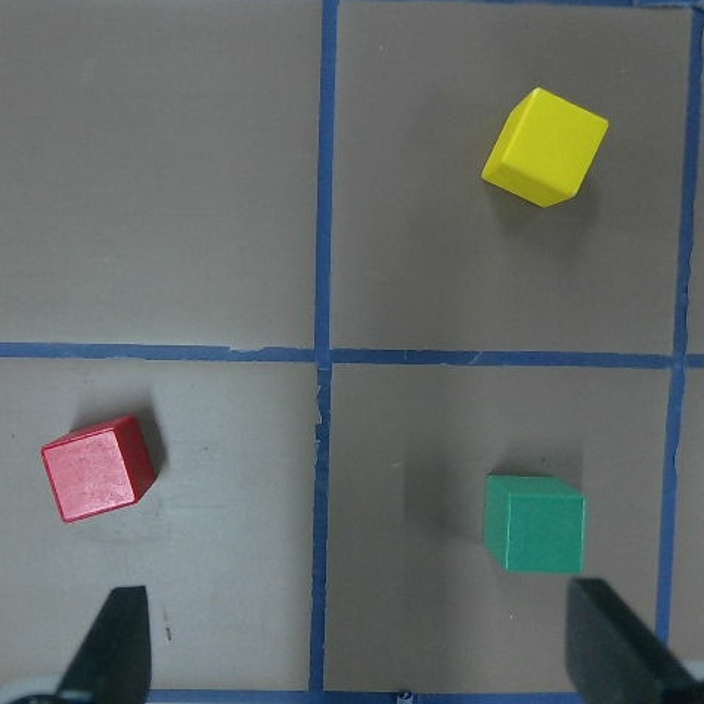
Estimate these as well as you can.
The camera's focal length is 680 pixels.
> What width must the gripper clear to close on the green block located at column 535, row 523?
63 mm
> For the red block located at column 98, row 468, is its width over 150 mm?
no
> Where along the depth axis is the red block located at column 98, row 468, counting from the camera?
416 mm
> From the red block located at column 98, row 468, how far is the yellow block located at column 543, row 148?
330 mm
